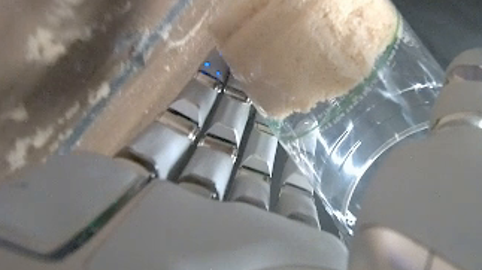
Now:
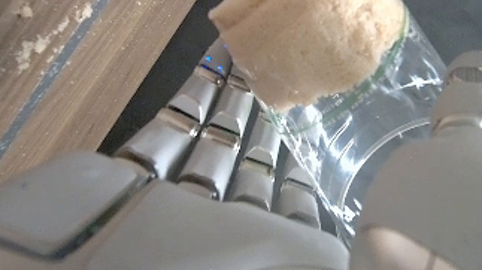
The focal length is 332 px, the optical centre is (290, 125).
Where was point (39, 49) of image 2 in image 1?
[39, 143]
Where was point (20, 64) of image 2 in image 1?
[12, 164]
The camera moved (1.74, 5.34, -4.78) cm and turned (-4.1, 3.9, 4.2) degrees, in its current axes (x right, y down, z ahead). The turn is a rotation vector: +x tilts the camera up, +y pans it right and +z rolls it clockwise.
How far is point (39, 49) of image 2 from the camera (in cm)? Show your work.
Match in image 1: (39, 143)
Lens distortion: small, but non-square pixels can throw off triangulation
Depth by eye ≈ 22.5 cm
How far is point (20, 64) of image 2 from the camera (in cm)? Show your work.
Match in image 1: (12, 164)
Lens distortion: small, but non-square pixels can throw off triangulation
Depth by eye ≈ 21.5 cm
